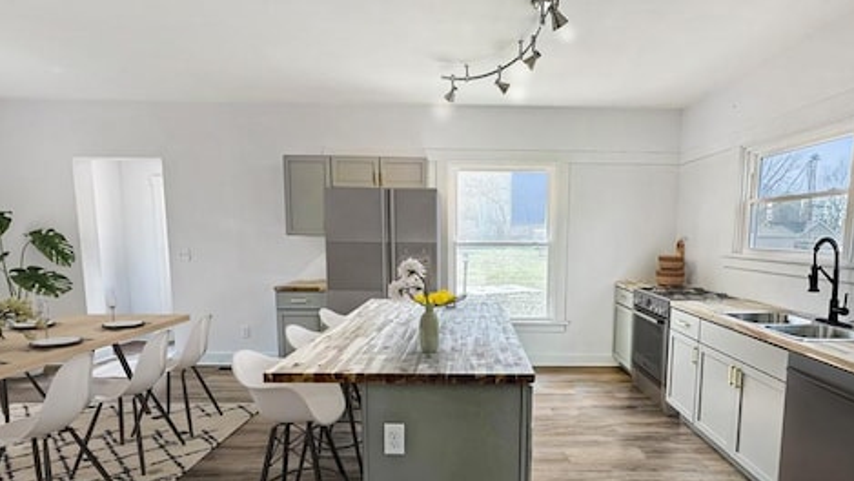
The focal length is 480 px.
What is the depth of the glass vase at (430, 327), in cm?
210.5
